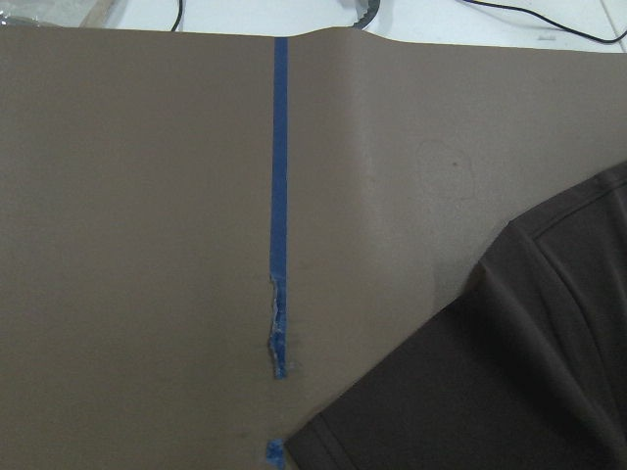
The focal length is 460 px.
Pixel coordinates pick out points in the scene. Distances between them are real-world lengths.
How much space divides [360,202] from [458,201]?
0.067 m

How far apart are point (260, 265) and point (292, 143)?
0.305ft

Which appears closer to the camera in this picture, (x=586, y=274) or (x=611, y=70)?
(x=586, y=274)

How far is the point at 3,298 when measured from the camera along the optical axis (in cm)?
25.2

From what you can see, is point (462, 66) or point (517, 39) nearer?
point (462, 66)

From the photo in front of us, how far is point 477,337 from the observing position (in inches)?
10.35

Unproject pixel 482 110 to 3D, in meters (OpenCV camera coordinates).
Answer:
(0.126, -0.095, 0.340)

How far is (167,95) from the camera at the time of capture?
32.4cm

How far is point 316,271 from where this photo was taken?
0.897ft

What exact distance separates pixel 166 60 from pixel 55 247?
0.160 meters

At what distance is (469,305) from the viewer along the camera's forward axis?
0.887 ft

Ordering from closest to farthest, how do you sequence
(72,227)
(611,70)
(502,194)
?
(72,227) < (502,194) < (611,70)

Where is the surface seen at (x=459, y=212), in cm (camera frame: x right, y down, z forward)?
(9.6, -1.6, 30.0)

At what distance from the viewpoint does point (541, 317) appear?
27.2 cm

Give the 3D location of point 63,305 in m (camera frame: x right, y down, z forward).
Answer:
(-0.140, 0.038, 0.253)

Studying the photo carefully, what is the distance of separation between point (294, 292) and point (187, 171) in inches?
4.23

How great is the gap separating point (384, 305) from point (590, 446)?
0.428 ft

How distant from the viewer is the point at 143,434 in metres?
0.228

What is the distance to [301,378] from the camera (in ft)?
0.806

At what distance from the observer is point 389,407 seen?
0.796 ft

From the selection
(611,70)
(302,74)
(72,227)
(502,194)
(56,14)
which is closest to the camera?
(72,227)

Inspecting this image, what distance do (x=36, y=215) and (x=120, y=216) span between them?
0.164 ft

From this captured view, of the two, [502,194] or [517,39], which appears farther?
[517,39]
